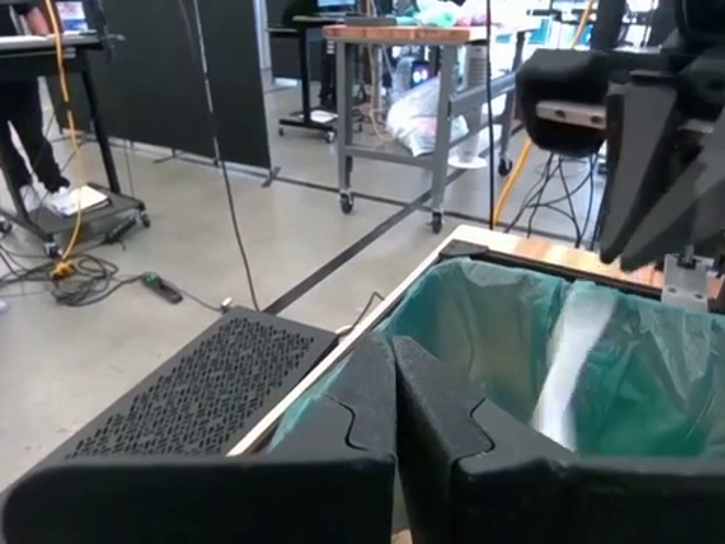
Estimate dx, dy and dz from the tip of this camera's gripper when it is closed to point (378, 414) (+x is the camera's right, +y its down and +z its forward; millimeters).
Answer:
(-5, 0, -40)

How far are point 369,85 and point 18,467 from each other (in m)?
2.686

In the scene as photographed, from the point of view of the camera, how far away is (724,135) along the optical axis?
0.197 m

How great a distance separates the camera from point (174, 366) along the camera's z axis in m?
0.857

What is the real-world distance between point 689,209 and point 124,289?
2385mm

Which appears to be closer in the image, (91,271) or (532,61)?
(532,61)

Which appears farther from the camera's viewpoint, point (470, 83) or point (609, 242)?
point (470, 83)

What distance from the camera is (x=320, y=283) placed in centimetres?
227.0

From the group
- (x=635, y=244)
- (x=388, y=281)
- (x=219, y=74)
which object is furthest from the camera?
(x=219, y=74)

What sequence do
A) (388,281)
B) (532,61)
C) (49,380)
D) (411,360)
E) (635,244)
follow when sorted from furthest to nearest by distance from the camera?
(388,281), (49,380), (532,61), (635,244), (411,360)

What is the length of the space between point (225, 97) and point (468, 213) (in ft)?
5.985

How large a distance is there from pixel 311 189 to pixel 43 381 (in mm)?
2072

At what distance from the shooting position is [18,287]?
2217 mm

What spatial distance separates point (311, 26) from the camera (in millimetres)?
4032

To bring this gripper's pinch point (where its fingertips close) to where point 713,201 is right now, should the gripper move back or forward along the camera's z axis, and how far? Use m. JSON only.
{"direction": "forward", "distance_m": 0.090}

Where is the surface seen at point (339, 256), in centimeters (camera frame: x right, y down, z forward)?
(-12.2, -8.0, 249.9)

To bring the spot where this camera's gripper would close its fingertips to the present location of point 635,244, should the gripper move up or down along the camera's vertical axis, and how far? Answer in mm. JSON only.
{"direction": "up", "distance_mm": 31}

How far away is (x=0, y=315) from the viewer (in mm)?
2032

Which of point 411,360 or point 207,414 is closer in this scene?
point 411,360

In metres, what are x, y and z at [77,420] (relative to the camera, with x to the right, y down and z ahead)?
(-0.912, 0.476, 1.525)

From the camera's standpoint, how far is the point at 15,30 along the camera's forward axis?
2.181 m

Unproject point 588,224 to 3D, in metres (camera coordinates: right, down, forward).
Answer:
(1.174, -0.247, 2.576)

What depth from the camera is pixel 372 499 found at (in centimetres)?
3.5

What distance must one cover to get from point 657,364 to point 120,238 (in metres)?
2.888

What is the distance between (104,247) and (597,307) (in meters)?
2.799

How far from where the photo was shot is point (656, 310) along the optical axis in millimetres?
233

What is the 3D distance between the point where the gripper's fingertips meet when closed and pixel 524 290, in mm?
170
